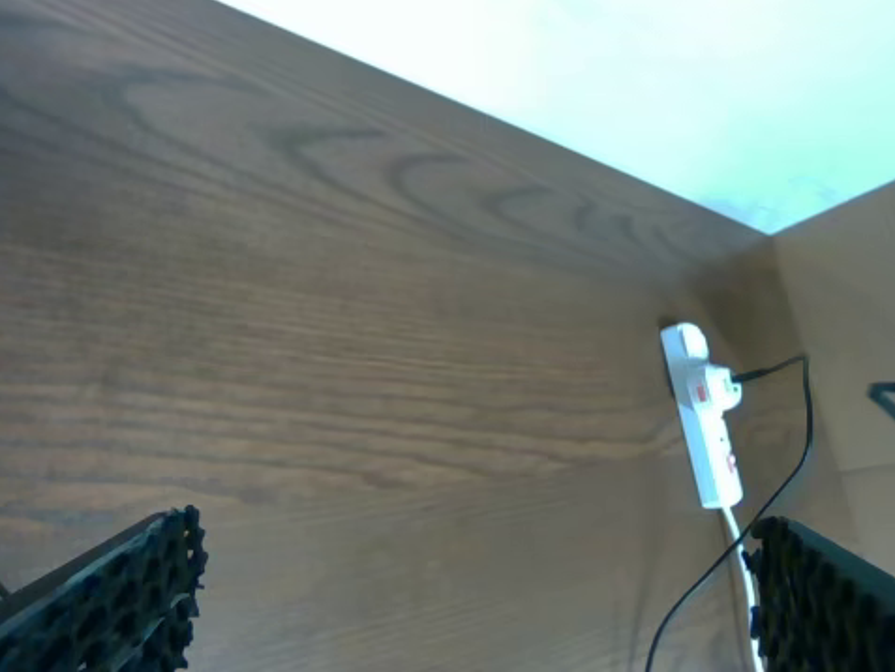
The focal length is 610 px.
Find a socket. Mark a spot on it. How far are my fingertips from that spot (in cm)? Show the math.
Where the fingertips would meet: pixel (486, 550), depth ≈ 9.5 cm
Socket: pixel (704, 419), depth ≈ 67.8 cm
Ahead = object depth − fingertip depth = 67.8 − 9.5 = 58.3 cm
Right of the fingertips ≈ 23.7 cm
Down from the fingertips ≈ 6.1 cm
Straight-line distance = √(ahead² + right² + down²) = √(58.3² + 23.7² + 6.1²) = 63.2 cm
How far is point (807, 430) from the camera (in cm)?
93.5
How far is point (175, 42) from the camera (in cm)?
40.1
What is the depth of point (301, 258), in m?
0.418
